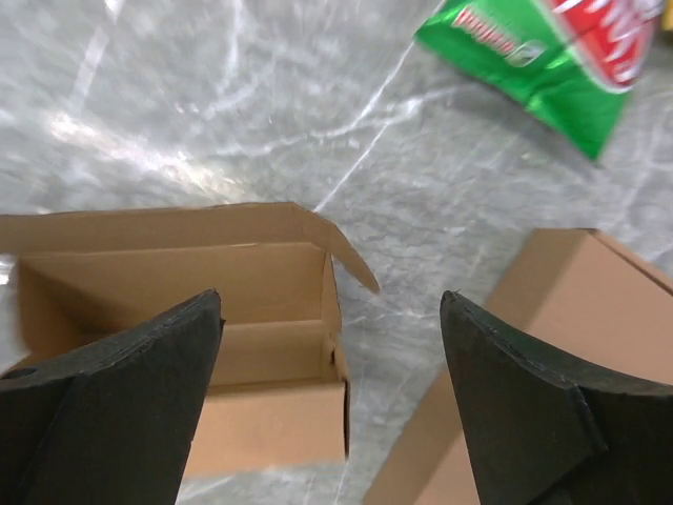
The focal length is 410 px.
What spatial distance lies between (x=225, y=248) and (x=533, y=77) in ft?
0.752

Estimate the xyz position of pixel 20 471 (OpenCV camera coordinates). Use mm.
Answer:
(-49, 34, 63)

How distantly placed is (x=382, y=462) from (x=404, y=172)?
22.8 cm

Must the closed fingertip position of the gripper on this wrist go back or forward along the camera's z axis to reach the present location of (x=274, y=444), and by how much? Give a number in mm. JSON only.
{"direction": "forward", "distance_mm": 65}

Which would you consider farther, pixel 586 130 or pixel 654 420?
pixel 586 130

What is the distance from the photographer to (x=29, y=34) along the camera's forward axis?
293 mm

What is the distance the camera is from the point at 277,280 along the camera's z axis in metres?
0.271

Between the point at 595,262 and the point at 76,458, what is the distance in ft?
0.976

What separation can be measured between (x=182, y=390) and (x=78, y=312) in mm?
189

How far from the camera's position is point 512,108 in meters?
0.334

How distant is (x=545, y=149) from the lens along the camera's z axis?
33.8 centimetres

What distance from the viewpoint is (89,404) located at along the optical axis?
74 millimetres

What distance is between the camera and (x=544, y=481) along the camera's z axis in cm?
7.4

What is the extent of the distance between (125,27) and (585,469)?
366mm

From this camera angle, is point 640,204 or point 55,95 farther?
point 640,204

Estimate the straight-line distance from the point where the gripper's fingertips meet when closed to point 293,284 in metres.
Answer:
0.131

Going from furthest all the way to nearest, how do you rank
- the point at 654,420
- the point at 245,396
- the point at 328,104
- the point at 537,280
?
1. the point at 328,104
2. the point at 537,280
3. the point at 245,396
4. the point at 654,420

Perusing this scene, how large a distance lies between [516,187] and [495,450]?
0.277 metres

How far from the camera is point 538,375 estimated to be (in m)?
0.077

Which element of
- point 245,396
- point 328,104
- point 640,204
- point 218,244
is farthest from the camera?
point 640,204

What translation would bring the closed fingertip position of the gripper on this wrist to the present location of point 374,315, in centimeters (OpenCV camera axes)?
(2.9, 3.2, 17.3)

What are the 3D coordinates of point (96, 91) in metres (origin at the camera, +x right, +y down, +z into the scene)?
(-0.181, -0.116, 0.298)

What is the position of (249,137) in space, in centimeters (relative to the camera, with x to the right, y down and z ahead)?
(-7.1, -8.5, 31.1)

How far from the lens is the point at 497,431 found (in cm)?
9.6

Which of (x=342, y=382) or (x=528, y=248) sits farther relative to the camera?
(x=528, y=248)

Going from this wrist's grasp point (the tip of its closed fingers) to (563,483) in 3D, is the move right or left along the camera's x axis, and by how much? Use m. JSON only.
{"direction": "right", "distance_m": 0.043}

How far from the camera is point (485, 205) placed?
332mm
